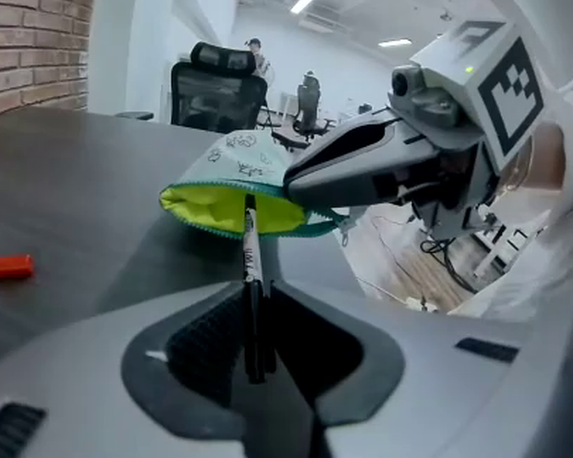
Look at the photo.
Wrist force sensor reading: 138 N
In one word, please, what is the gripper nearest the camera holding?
Marker
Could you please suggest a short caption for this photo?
Robot grippers at work in an office
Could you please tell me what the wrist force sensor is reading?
138 N
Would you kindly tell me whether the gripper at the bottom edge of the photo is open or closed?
It is closed around an object.
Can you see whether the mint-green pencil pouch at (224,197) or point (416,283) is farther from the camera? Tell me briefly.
Point (416,283) is further away.
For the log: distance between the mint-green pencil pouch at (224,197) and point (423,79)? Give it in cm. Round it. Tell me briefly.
Around 18 cm, point to point.
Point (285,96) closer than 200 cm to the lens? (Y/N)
N.
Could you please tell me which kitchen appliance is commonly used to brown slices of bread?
A toaster
